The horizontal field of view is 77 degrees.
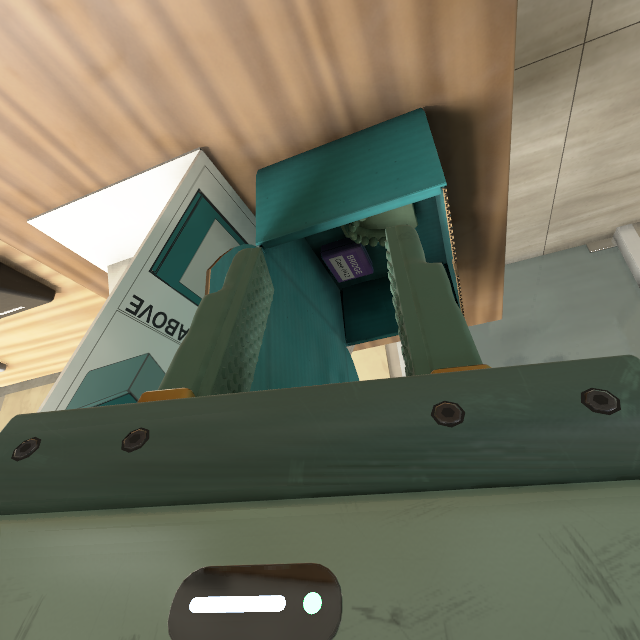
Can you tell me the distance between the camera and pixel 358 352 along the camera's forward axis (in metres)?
1.941

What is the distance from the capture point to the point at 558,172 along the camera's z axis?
1.437 m

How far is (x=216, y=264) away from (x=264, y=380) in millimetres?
79

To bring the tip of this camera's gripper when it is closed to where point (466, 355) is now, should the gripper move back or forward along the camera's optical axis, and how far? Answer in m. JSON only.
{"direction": "back", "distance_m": 0.067}

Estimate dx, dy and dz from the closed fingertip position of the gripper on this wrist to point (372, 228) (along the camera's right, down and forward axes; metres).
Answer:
(0.049, -0.067, 0.237)

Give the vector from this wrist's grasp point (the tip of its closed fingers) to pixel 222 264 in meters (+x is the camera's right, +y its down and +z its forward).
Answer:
(-0.061, -0.011, 0.088)

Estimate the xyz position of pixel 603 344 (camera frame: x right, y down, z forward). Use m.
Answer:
(1.158, 0.100, 1.627)

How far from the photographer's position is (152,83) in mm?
269

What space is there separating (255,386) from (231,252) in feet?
0.282

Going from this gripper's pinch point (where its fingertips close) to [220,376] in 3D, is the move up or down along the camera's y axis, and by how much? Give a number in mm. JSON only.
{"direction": "down", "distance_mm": 36}

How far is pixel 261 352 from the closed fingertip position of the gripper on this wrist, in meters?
0.125

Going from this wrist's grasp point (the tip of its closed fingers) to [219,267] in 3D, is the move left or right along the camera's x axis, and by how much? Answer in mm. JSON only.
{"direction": "left", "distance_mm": 62}

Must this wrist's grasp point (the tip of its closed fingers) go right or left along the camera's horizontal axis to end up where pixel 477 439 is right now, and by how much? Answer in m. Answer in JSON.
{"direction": "right", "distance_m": 0.019}

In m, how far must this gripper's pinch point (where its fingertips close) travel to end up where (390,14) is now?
0.192

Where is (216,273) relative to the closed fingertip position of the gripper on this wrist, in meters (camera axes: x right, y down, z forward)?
(-0.062, -0.004, 0.079)

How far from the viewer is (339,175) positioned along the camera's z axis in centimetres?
29.8

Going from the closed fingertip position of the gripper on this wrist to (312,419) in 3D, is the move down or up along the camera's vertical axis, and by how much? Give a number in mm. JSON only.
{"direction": "down", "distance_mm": 38}

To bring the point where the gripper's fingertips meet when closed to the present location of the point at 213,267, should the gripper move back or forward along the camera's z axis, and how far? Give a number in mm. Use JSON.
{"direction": "forward", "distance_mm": 78}

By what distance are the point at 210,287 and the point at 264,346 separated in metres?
0.063

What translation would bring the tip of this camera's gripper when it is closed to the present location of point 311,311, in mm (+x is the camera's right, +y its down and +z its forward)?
(-11, 14, 230)
